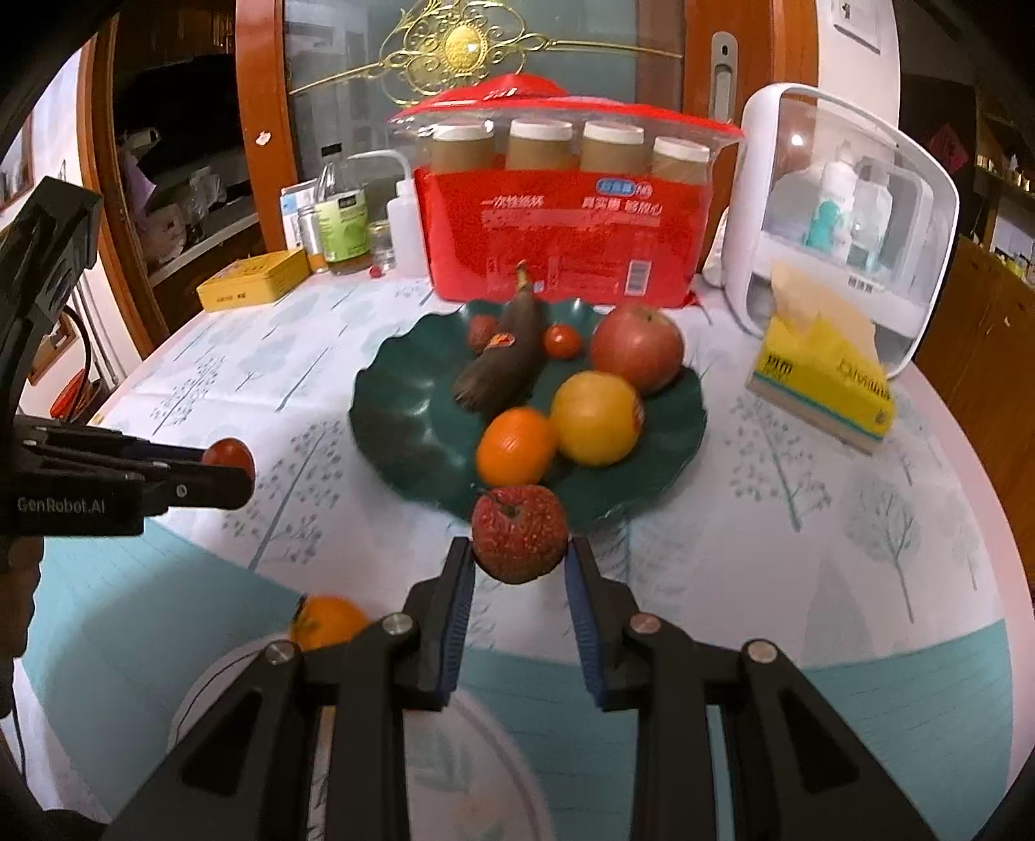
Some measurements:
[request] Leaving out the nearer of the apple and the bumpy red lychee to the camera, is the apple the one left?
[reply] Yes.
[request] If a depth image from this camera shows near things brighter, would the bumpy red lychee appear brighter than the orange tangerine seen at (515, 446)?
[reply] Yes.
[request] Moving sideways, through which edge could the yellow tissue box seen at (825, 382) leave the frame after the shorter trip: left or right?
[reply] Right.
